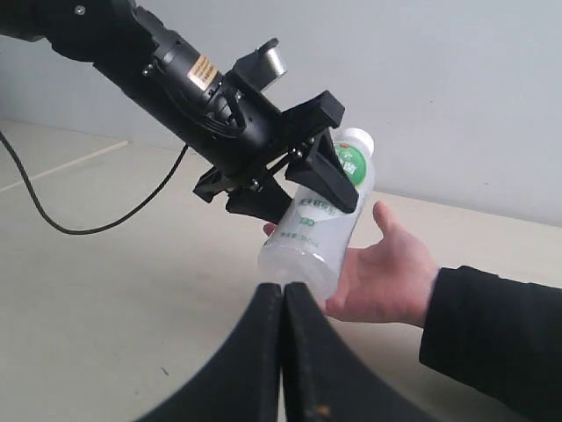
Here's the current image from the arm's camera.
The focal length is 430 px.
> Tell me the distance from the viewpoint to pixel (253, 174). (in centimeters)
Approx. 34.4 centimeters.
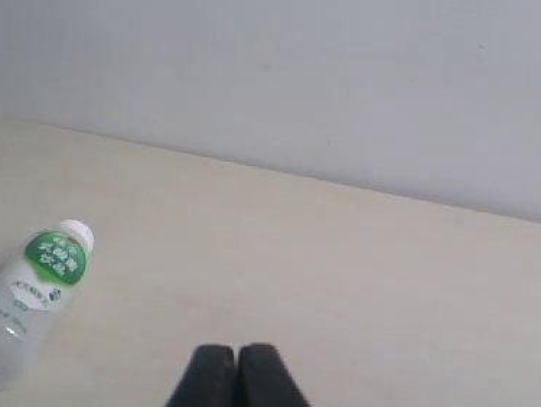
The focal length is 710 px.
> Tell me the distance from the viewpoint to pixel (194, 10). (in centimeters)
Approx. 82.2 centimeters.
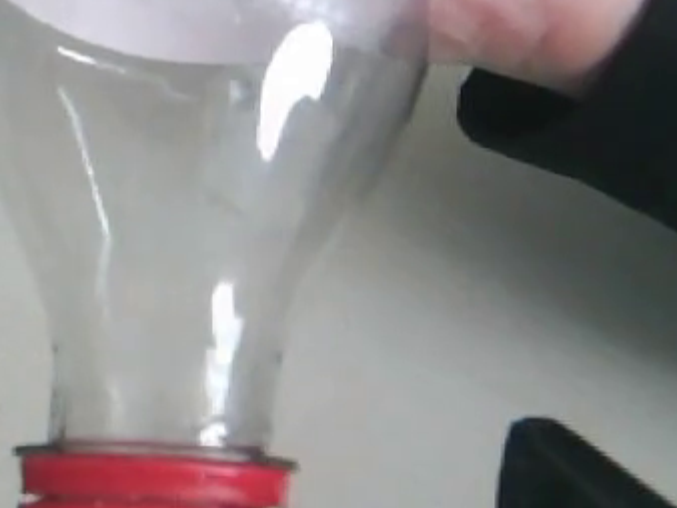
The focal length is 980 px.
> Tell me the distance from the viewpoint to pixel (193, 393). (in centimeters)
Approx. 10.1 centimeters.
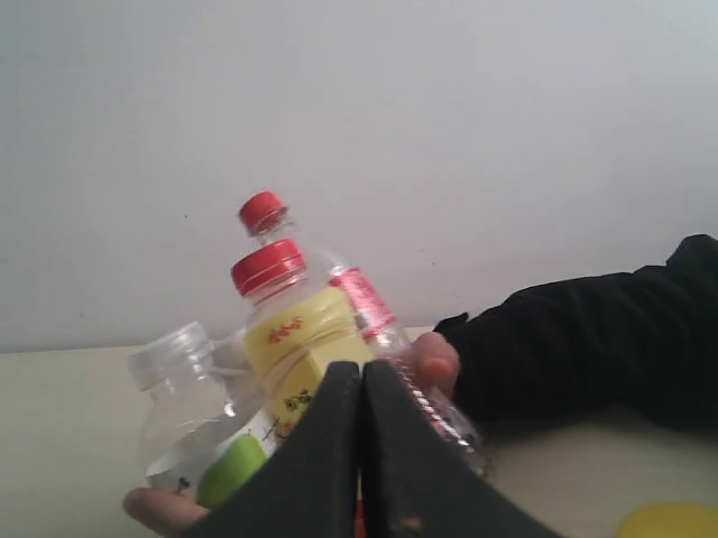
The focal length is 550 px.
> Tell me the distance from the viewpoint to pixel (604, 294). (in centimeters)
Approx. 42.0 centimeters.
